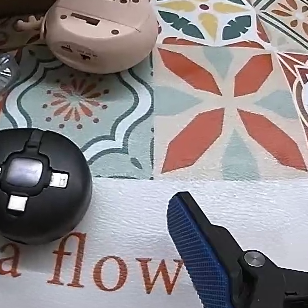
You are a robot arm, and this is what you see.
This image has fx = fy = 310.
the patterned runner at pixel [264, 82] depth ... 18.6 centimetres
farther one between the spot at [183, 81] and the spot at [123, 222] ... the spot at [183, 81]
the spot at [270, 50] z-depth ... 20.2 centimetres
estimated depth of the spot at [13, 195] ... 11.4 centimetres
